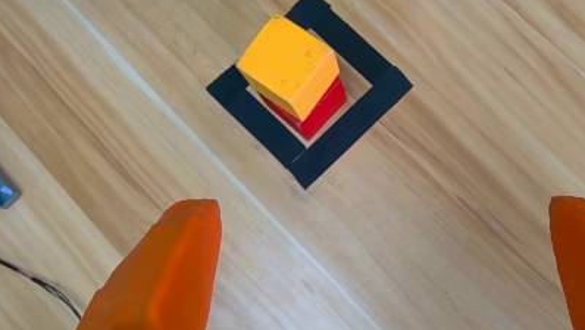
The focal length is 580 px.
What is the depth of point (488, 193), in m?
0.381
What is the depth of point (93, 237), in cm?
39.0
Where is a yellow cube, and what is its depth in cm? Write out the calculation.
Position in the image: (290, 67)
Opposite edges: (254, 39), (323, 91)
Size in pixels = sqrt((323 - 254)^2 + (91 - 39)^2) = 86 px
Physical size ≈ 4.8 cm
Distance = focal length * physical size / size in pixels = 580 * 4.8 / 86 = 32.4 cm
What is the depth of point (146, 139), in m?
0.400
